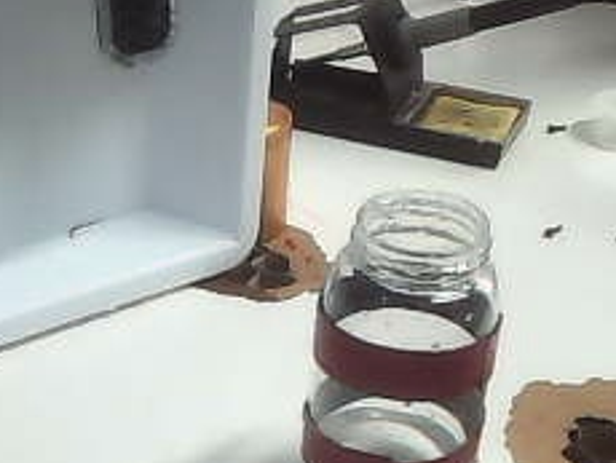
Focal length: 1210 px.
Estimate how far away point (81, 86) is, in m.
0.571
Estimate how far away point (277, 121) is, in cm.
63.7
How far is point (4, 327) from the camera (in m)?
0.563
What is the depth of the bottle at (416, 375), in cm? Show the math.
True size ≈ 5.8 cm
Edges: (318, 358), (484, 387)
Size in the image = √((484 - 318)² + (387 - 358)²) = 169 px
Depth = focal length · true size / size in the image = 1210 · 5.8 / 169 = 41.5 cm
